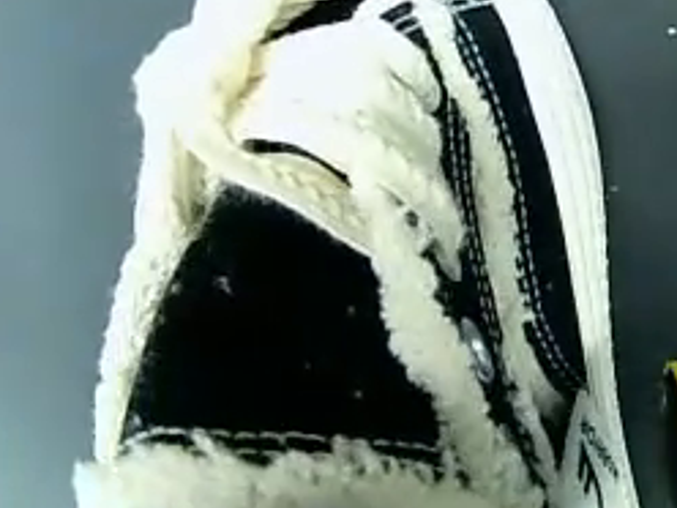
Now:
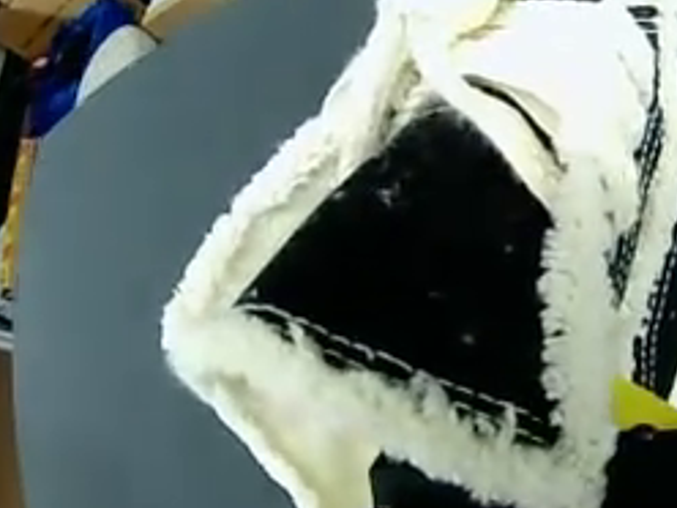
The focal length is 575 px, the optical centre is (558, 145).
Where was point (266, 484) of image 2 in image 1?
hidden
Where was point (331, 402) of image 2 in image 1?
moved
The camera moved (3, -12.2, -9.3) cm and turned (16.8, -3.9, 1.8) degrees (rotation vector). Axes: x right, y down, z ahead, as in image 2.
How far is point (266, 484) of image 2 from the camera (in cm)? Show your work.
In image 1: hidden, so can't triangulate
Depth by eye ≈ 28.3 cm
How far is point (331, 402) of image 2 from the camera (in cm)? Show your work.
In image 1: it moved, so can't triangulate
Depth by eye ≈ 6.9 cm
